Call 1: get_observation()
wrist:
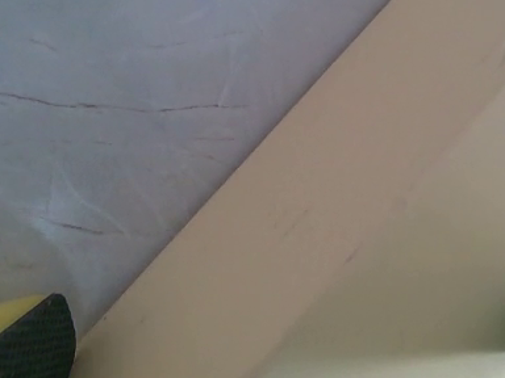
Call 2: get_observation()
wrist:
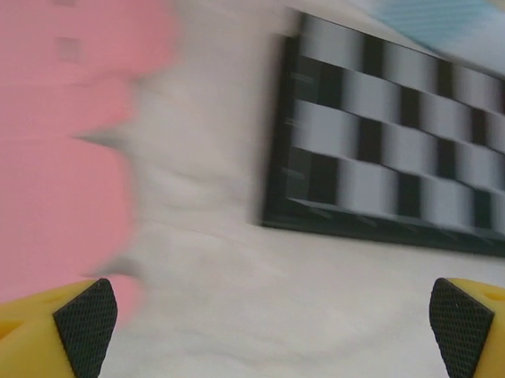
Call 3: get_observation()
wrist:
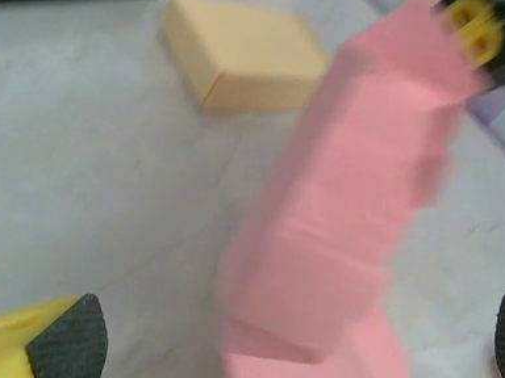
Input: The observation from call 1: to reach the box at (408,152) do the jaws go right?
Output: yes
